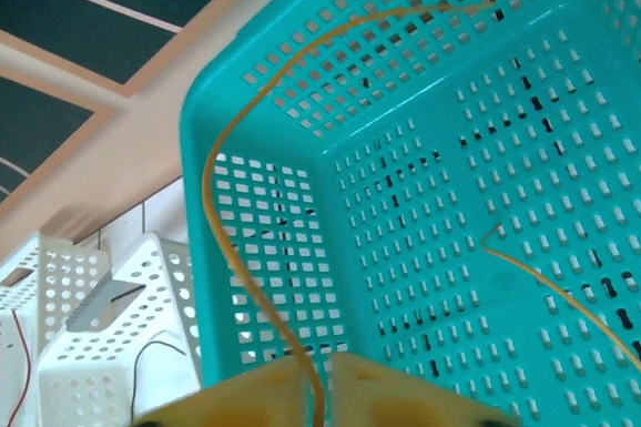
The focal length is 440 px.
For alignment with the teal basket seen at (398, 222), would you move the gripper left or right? right
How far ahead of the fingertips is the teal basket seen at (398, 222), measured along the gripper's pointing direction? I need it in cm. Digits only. 18.9
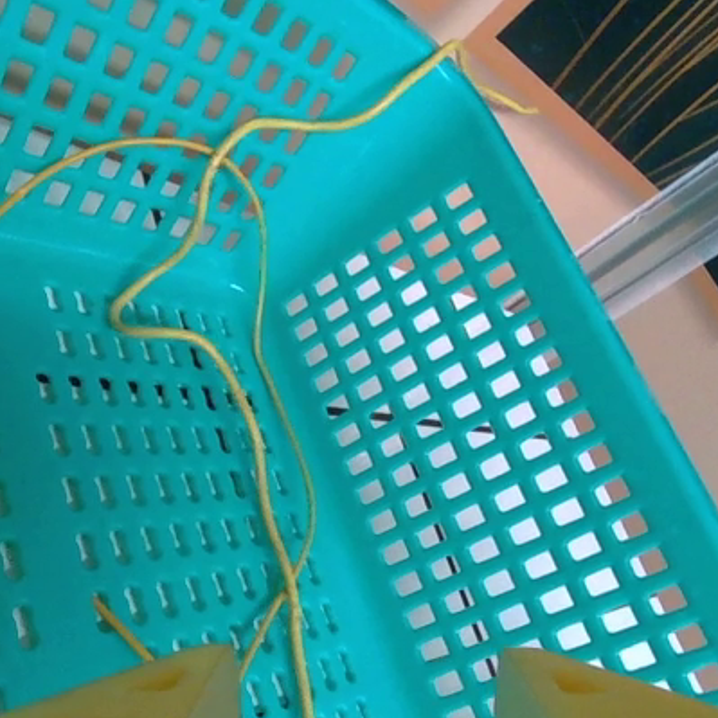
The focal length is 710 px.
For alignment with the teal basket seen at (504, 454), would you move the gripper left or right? right
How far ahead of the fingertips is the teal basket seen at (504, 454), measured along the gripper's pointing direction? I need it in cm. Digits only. 12.8
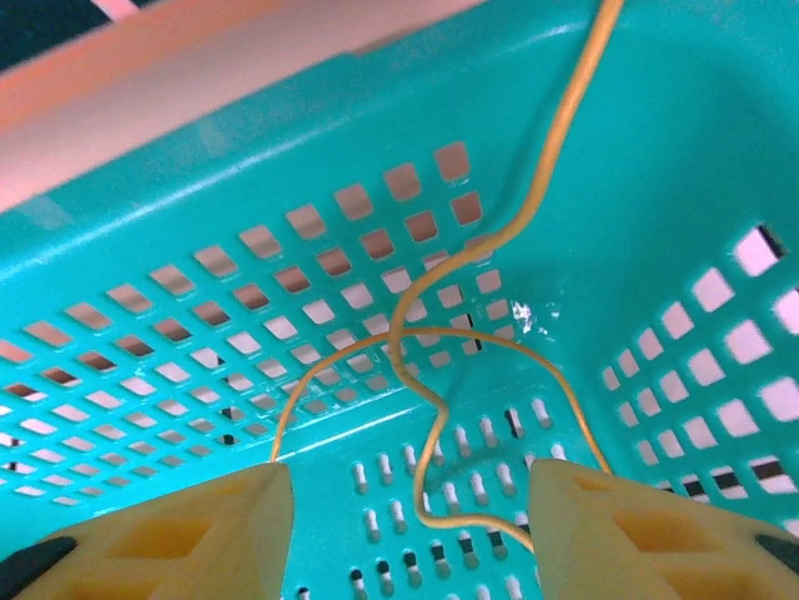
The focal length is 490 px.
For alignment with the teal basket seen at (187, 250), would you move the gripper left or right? left
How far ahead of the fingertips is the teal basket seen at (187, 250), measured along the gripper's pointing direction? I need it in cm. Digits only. 2.4
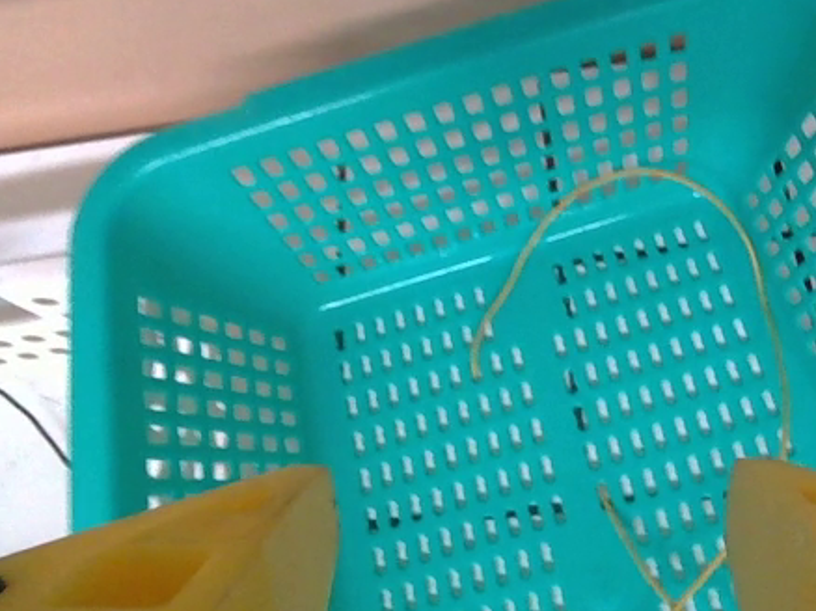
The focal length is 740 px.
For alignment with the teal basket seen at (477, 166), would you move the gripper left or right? left
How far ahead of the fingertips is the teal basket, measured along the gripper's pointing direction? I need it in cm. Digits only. 19.4
